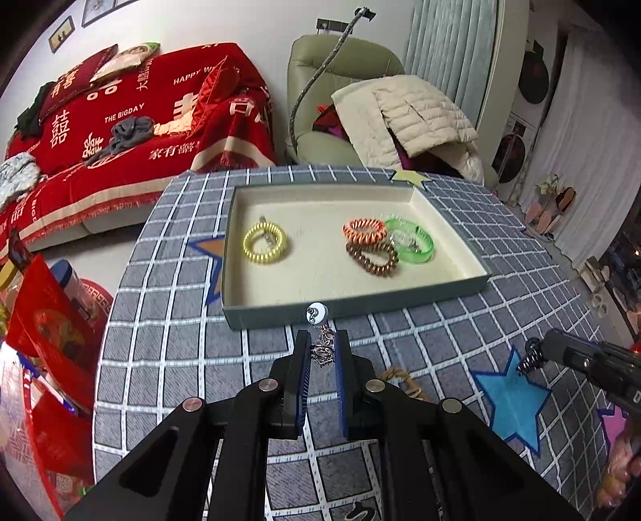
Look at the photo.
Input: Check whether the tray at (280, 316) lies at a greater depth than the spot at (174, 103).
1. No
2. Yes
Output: 1
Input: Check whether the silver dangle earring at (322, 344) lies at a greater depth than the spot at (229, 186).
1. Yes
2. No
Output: 2
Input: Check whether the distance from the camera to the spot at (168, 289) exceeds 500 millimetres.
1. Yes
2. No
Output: 2
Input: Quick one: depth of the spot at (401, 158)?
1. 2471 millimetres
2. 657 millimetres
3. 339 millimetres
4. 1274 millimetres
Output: 2
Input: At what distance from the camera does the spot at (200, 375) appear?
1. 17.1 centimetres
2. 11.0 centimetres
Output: 1
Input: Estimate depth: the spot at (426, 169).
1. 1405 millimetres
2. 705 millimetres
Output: 2
